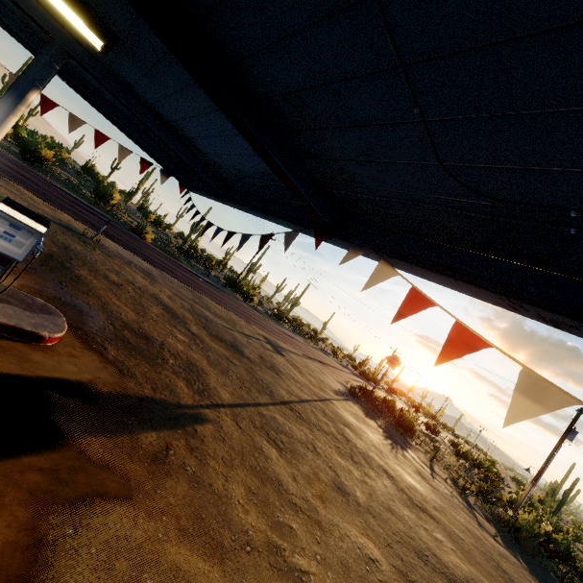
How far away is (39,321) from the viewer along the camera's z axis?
17.7 feet

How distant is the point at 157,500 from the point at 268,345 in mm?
15124

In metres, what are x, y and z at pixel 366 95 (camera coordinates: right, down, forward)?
(0.45, -1.19, 1.86)

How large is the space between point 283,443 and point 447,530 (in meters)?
7.16

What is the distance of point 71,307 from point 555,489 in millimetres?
58266

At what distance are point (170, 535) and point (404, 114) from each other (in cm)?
491

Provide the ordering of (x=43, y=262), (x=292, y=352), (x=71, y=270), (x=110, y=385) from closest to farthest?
1. (x=110, y=385)
2. (x=43, y=262)
3. (x=71, y=270)
4. (x=292, y=352)

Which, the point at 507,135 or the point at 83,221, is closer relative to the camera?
the point at 507,135

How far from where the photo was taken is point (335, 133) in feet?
7.85

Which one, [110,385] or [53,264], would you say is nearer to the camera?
[110,385]

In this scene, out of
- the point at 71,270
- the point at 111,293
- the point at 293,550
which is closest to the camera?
the point at 293,550

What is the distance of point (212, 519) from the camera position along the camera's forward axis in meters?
4.37

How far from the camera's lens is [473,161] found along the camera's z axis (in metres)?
1.77

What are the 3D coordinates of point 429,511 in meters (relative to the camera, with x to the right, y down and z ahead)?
(4.89, 7.80, 10.98)

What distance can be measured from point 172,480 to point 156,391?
88.9 inches

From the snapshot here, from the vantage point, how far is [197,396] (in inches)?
289

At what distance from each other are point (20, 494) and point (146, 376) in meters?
3.65

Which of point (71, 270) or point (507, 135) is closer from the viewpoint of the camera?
point (507, 135)

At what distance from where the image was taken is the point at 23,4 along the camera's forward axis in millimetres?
4086

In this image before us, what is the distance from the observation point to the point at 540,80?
48.0 inches

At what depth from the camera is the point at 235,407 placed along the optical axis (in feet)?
26.9

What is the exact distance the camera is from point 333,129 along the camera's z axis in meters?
2.36

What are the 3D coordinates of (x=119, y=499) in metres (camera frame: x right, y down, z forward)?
(-2.06, 2.49, 3.67)
